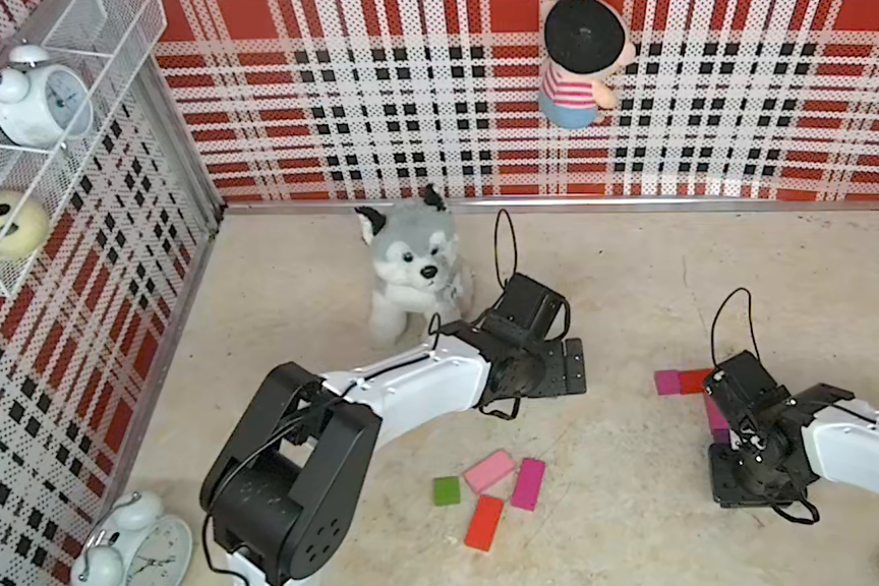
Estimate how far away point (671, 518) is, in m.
0.91
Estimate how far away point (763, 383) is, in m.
0.75
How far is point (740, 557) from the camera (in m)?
0.87
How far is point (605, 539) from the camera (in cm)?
88.8
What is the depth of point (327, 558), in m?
0.54
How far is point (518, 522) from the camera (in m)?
0.90
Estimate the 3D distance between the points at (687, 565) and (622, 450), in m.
0.16
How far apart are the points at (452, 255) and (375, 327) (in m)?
0.17
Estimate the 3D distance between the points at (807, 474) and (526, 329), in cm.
30.3
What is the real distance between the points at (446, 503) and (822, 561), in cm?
44.9
